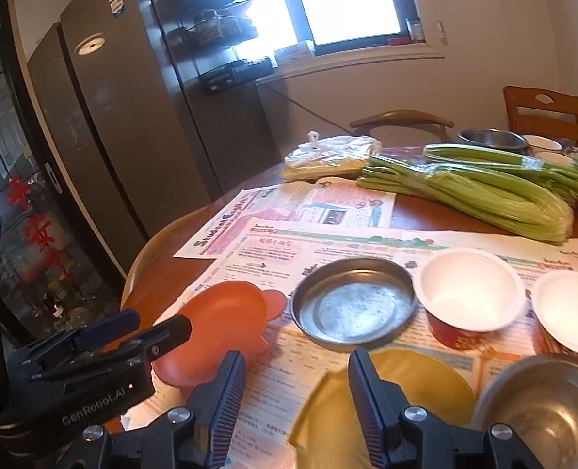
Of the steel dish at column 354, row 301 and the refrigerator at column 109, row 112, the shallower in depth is the steel dish.
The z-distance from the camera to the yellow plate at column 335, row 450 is 18.2 centimetres.
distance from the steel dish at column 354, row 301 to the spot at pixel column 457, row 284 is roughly 11.9 centimetres
